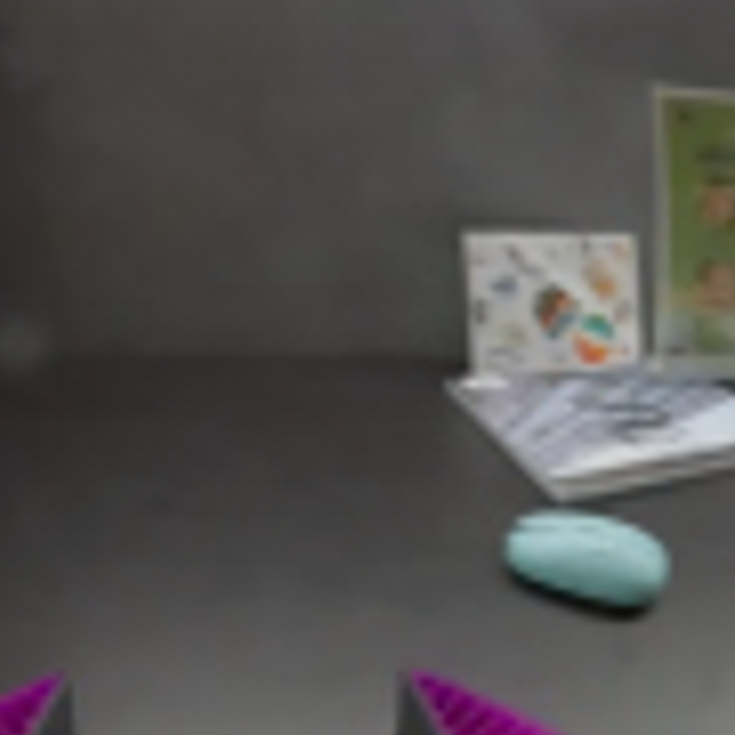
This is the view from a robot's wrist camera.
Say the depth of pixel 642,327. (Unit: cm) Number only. 81.3
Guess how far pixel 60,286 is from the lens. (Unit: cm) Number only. 80.3
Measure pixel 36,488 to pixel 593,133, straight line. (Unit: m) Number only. 0.676
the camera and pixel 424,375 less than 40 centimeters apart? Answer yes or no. No
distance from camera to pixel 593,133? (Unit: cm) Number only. 74.1
